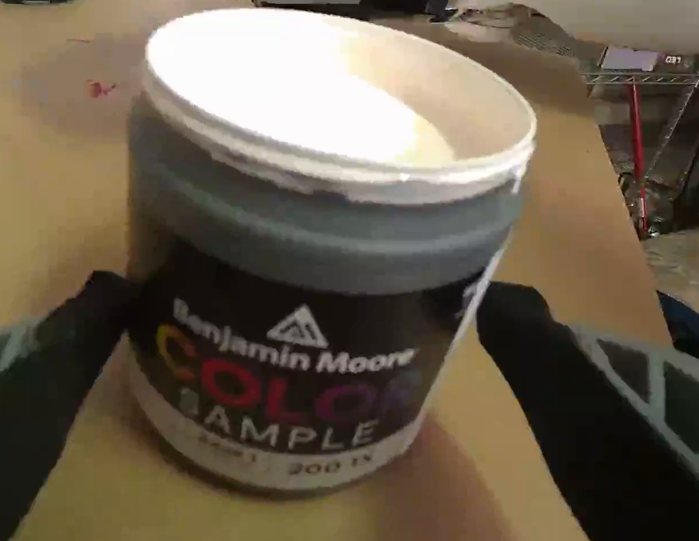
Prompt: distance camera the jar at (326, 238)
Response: 7.6 cm.

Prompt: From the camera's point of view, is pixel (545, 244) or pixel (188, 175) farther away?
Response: Pixel (545, 244).

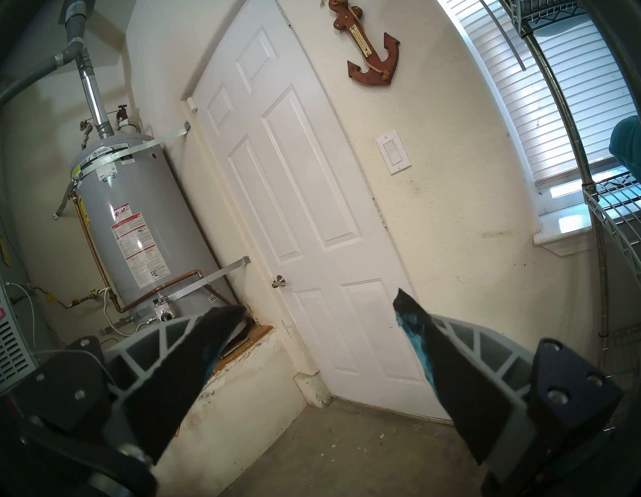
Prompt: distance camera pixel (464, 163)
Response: 58.3 cm.

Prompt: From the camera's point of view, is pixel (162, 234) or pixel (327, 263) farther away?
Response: Pixel (162, 234).

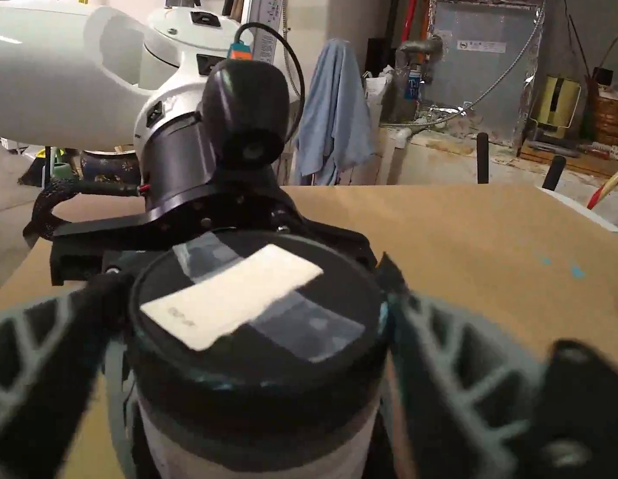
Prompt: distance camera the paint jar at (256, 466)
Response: 9.3 cm.

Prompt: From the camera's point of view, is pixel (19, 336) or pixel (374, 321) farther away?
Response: Pixel (374, 321).

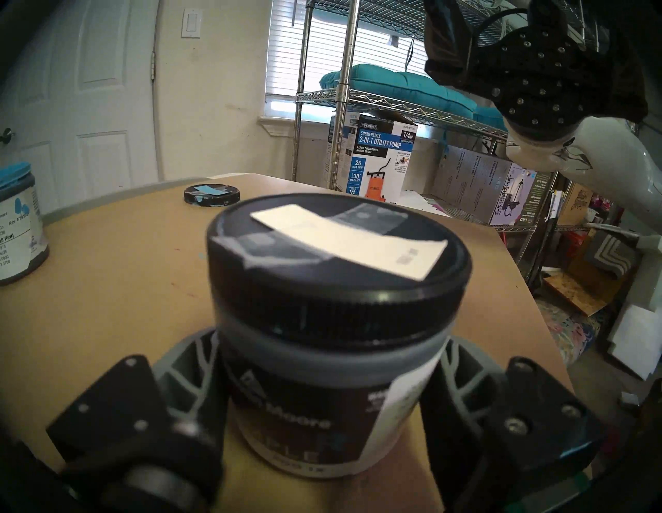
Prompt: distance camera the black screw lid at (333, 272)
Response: 5.0 cm.

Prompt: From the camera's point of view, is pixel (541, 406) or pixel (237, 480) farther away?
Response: Pixel (237, 480).

